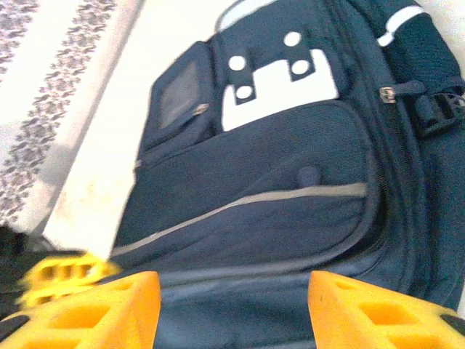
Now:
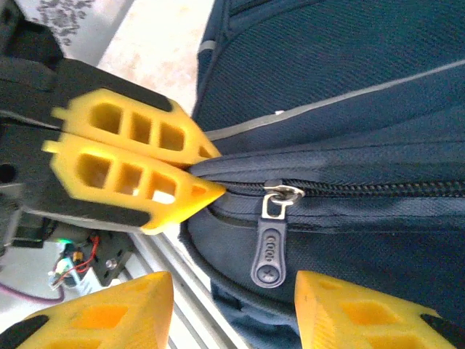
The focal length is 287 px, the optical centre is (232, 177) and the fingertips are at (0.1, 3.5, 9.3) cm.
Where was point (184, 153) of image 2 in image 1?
[92, 277]
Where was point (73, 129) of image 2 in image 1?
[29, 287]
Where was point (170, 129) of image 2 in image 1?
[83, 266]
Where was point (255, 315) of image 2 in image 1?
out of view
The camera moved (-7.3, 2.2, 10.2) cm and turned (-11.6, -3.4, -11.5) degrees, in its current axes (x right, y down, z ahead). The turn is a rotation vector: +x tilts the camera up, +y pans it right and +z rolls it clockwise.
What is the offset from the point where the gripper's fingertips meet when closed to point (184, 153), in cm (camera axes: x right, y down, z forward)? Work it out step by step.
In image 1: (92, 277)
Lens distortion: small
With the camera's turn undone = (92, 277) rotated by (11.6, 3.4, 11.5) degrees = (107, 188)
Disparity in x = 107 - 184 = -77 px
Pixels from centre = 107 - 232 = -125 px
Depth = (focal length * move right - pixels from centre * move ahead) / disparity = (287 * (-7.3) - (-125) * 10.2) / (-77) = (-2095.1 - (-1275)) / (-77) = -820.1 / (-77) = 10.7 cm
Right of the camera = (x - centre x) * depth / focal length = (184 - 232) * 10.7 / 287 = -1.8 cm
Down from the camera = (y - centre y) * depth / focal length = (153 - 177) * 10.7 / 287 = -0.9 cm
Offset = (right, down, depth) - fingertips = (-1.8, -0.9, 10.7) - (0.1, 3.5, 9.3) = (-1.9, -4.4, 1.4) cm
Between the fingers? no
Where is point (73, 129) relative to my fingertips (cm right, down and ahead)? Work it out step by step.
In image 1: (29, 287)
Lens distortion: small
With the camera's turn undone = (29, 287) rotated by (11.6, 3.4, 11.5) degrees = (50, 185)
Disparity in y = 185 - 129 = 56 px
Pixels from centre = 185 - 177 = 8 px
Depth = (focal length * move down - pixels from centre * move ahead) / disparity = (287 * 2.2 - 8 * 10.2) / 56 = (631.4 - 81.6) / 56 = 549.8 / 56 = 9.8 cm
Right of the camera = (x - centre x) * depth / focal length = (73 - 232) * 9.8 / 287 = -5.4 cm
Down from the camera = (y - centre y) * depth / focal length = (129 - 177) * 9.8 / 287 = -1.6 cm
Offset = (right, down, depth) - fingertips = (-5.4, -1.6, 9.8) - (0.1, 3.5, 9.3) = (-5.5, -5.1, 0.5) cm
Between the fingers? no
